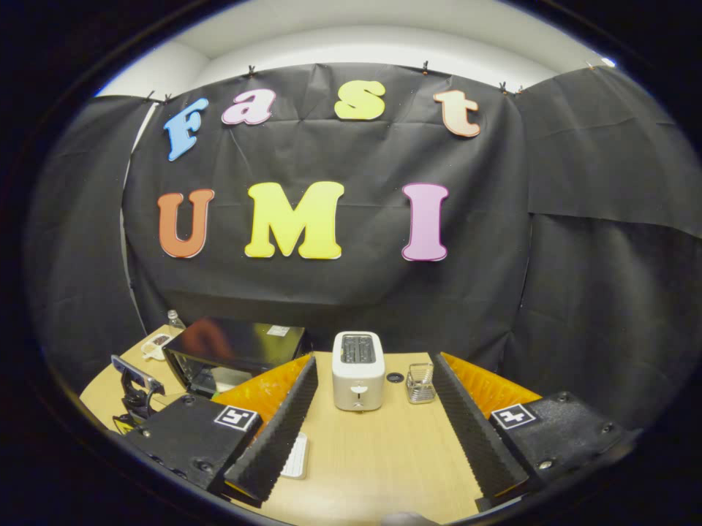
How far from the camera would you say the toaster located at 357,370 is? Reply in plain English.
Answer: Roughly 462 mm.
From the camera's point of view, is point 193,386 or point 414,128 farther away? Reply in plain English.
Answer: Point 414,128, I'd say.
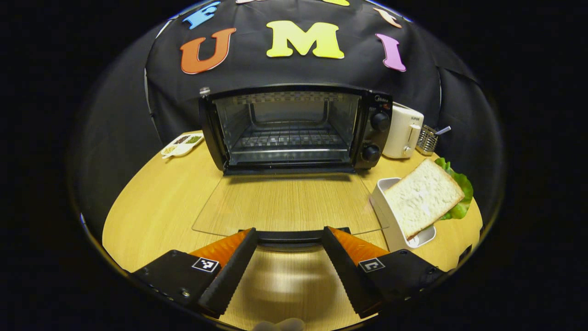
How far from the camera would you say the white toaster located at 402,131 is? Reply in plain English.
Answer: Roughly 263 mm.
From the camera's point of view, is the bottle located at 204,91 or the white dish located at 388,221 farther away? Reply in plain English.
Answer: The bottle, I'd say.
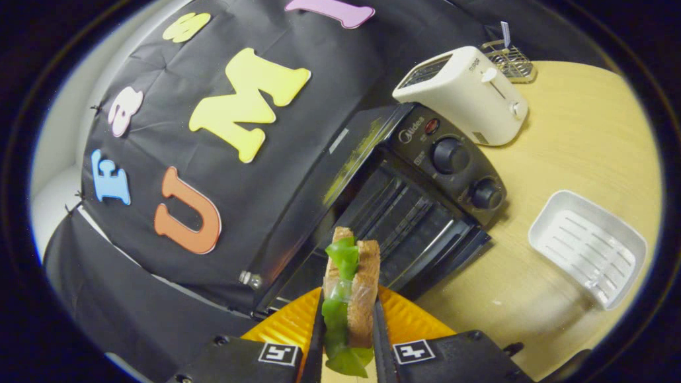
How far from the camera would you say the sandwich located at 350,293 is? Reply in plain English.
Answer: Roughly 110 mm.
From the camera's point of view, is point 297,339 or point 446,70 farther away? Reply in plain English.
Answer: Point 446,70, I'd say.
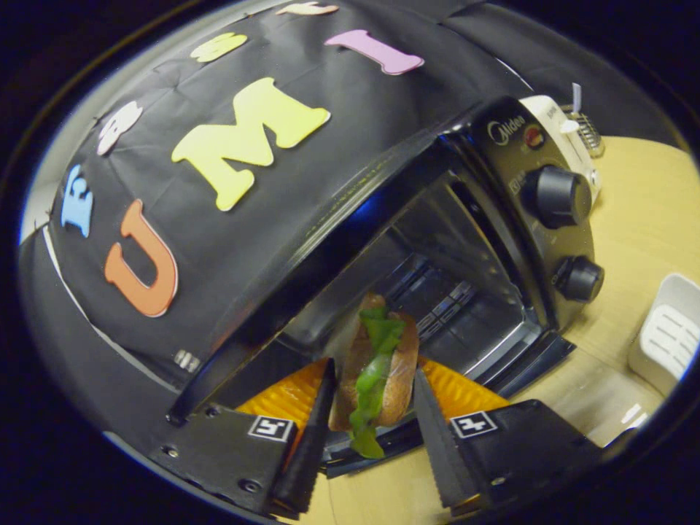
How far from the camera would you say the oven located at 517,241 is? Reply in plain English.
Answer: Roughly 92 mm.
From the camera's point of view, is point 386,114 or point 536,239 farther away? Reply in plain English.
Answer: Point 386,114, I'd say.
